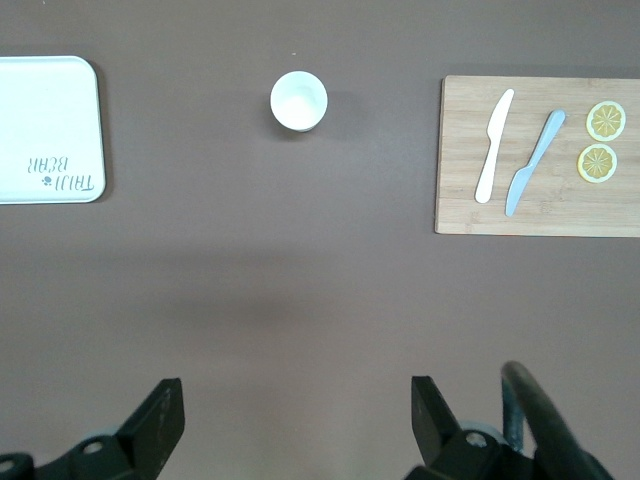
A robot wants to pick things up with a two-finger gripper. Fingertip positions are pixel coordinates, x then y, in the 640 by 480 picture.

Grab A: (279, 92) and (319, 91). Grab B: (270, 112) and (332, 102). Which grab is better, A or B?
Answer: B

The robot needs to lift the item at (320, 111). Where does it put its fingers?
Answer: [[271, 117], [331, 98]]

